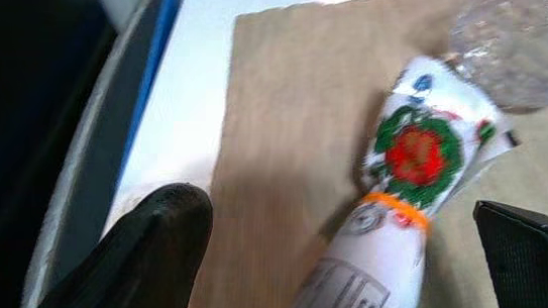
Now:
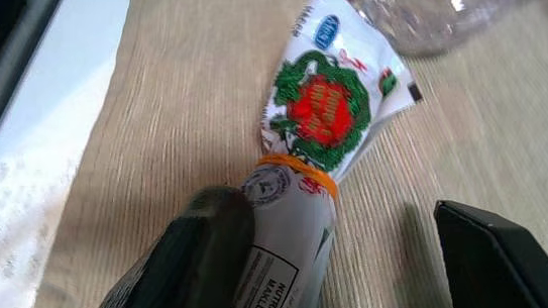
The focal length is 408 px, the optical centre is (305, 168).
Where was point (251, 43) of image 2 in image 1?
[352, 91]
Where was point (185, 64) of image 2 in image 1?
[291, 109]
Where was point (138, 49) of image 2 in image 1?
[245, 92]
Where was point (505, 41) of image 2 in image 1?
out of view
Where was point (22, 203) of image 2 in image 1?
hidden
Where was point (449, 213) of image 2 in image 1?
on the gripper
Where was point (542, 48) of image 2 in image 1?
out of view
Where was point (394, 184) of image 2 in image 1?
hidden
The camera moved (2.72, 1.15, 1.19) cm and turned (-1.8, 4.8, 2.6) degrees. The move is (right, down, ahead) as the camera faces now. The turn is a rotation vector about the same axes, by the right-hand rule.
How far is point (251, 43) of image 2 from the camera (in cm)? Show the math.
Same point in image 1: (352, 91)
Lens distortion: small
Without the rotation = (352, 91) rotated by (1.8, -4.8, -2.6) degrees = (314, 77)
Disparity in x = 314 - 251 = 63 px
Pixels from centre = 314 - 305 = 9 px
Depth = (focal length * move right - pixels from centre * move ahead) / disparity = (408 * 2.72 - 9 * 1.19) / 63 = (1109.76 - 10.71) / 63 = 1099.05 / 63 = 17.4 cm
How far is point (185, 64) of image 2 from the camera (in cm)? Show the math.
Same point in image 1: (291, 109)
Lens distortion: small
Without the rotation = (291, 109) rotated by (1.8, -4.8, -2.6) degrees = (253, 97)
Disparity in x = 253 - 185 = 68 px
Pixels from centre = 253 - 305 = -52 px
Depth = (focal length * move right - pixels from centre * move ahead) / disparity = (408 * 2.72 - (-52) * 1.19) / 68 = (1109.76 - (-61.88)) / 68 = 1171.64 / 68 = 17.2 cm
